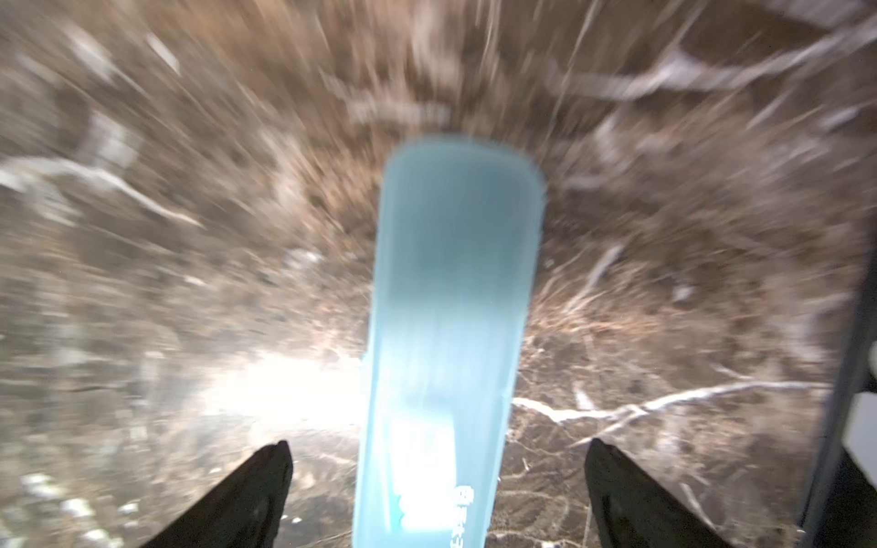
Could you estimate how far the teal case at [461, 195] is from the fingertips of the gripper, in inches? A rough figure will do. Leave out the unit. 4
